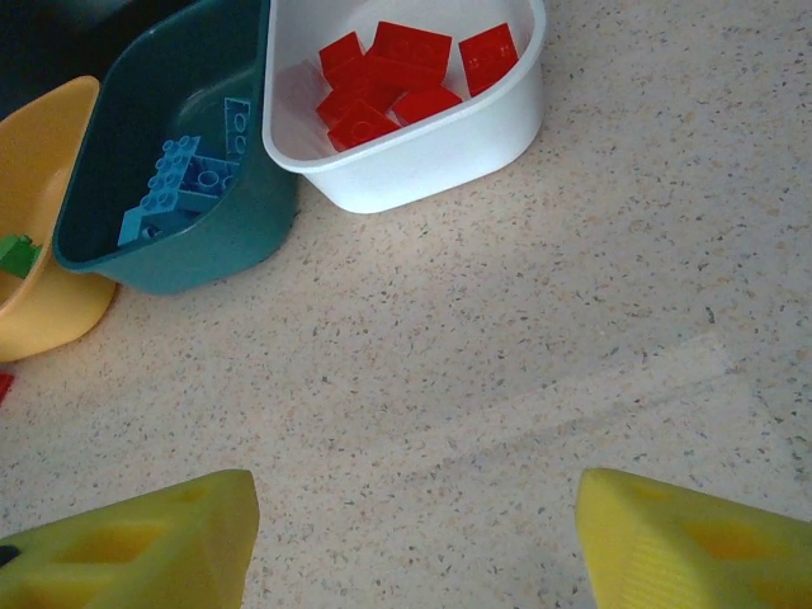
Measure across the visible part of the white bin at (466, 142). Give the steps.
Physical size ≈ 16.1 cm
Edges: (264, 106), (542, 106)
Size in the image = 542 - 264 = 278 px
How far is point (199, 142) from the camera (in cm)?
34.3
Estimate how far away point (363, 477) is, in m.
0.24
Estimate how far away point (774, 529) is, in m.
0.07
